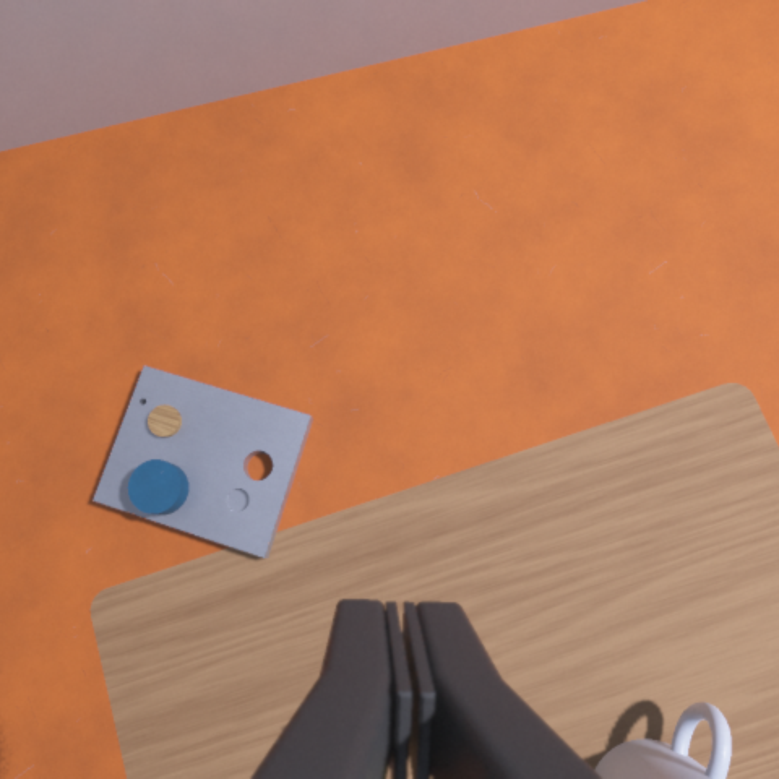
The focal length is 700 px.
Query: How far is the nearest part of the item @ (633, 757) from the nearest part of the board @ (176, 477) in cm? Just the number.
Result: 27
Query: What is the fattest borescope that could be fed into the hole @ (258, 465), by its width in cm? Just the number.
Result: 2
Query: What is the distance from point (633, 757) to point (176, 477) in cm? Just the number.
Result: 35
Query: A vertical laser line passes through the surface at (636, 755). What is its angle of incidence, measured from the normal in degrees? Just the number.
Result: 90
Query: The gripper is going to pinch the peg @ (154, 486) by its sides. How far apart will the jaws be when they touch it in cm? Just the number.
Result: 4
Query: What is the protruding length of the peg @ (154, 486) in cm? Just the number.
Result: 2
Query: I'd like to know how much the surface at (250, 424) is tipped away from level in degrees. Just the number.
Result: 0
